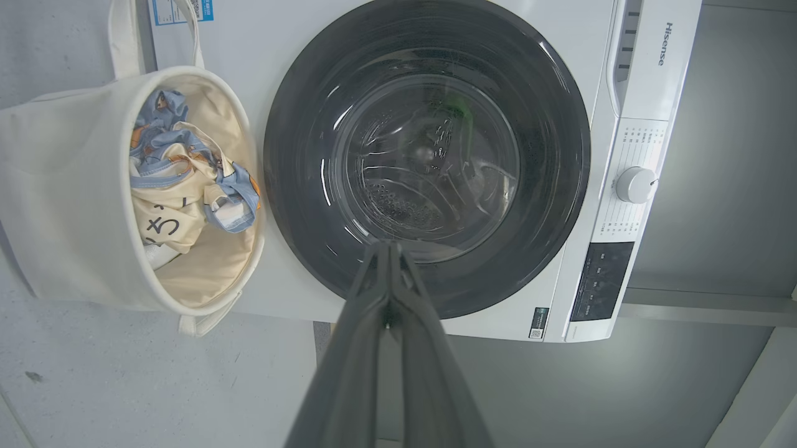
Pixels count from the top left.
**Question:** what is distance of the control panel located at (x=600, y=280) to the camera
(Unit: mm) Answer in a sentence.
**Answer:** Relative to the camera, the control panel located at (x=600, y=280) sits at a depth of 500 millimeters.

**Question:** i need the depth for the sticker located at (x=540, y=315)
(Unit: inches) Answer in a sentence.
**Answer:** Along the camera's viewing axis, the sticker located at (x=540, y=315) is 21.0 inches out.

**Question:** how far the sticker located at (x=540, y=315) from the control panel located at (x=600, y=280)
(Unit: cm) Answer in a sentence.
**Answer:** As the crow flies, the sticker located at (x=540, y=315) to the control panel located at (x=600, y=280) is 11.5 centimeters.

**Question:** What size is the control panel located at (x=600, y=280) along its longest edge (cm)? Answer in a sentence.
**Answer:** The true length of the control panel located at (x=600, y=280), not its pixel size, is 33.7 centimeters.

